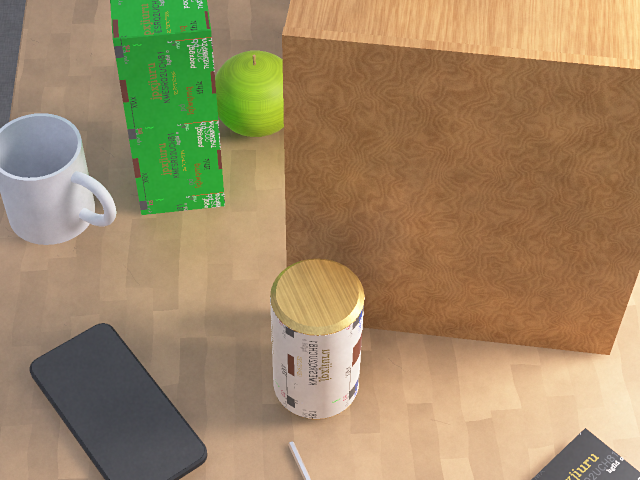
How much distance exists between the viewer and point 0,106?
2.189 m

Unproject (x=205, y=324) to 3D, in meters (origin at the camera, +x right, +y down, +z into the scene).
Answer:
(-0.092, 0.068, 0.987)

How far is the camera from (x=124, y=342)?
38.08 inches

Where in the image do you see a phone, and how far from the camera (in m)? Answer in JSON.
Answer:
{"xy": [117, 409], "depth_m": 0.928}

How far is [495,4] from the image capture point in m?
0.772

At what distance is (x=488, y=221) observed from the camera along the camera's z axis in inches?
34.02

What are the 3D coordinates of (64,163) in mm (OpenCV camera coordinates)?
(-220, -66, 1059)

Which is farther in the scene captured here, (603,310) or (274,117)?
(274,117)

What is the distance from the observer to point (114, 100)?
1.143m

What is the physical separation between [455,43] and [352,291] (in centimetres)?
19.9

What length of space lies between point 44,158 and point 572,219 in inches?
18.24

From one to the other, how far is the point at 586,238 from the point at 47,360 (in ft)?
1.379

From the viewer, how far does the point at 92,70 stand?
1167 mm

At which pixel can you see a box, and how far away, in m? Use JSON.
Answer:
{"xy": [169, 102], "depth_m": 0.956}

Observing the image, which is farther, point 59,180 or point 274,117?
point 274,117

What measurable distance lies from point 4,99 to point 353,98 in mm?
1539

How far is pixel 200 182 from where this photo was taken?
103.4 cm

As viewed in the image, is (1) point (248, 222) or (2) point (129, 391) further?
(1) point (248, 222)

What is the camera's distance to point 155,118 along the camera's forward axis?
38.09 inches
